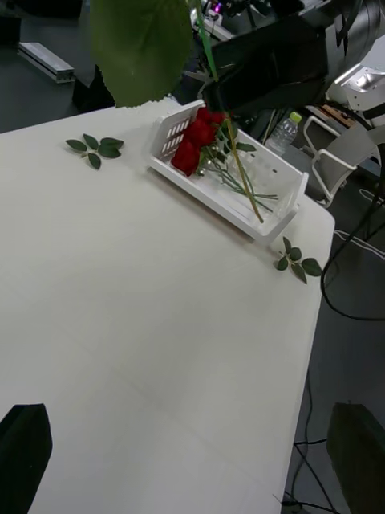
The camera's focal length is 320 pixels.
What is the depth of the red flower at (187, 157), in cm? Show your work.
Real span ≈ 6.2 cm
Opposite edges: (176, 150), (197, 164)
Span in pixels = √((197 - 176)² + (164 - 150)²) = 25 px
Depth = focal length · real span / span in pixels = 320 · 6.2 / 25 = 79.4 cm
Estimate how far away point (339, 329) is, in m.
1.985
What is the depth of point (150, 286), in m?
0.525
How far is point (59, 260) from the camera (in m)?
0.482
